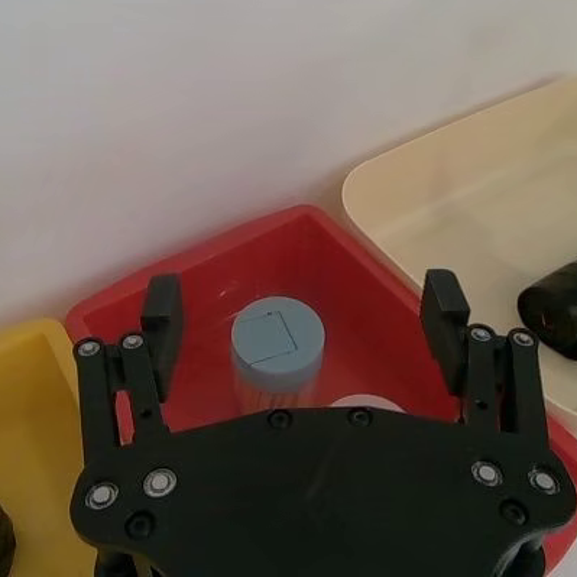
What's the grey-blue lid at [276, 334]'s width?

4.8 centimeters.

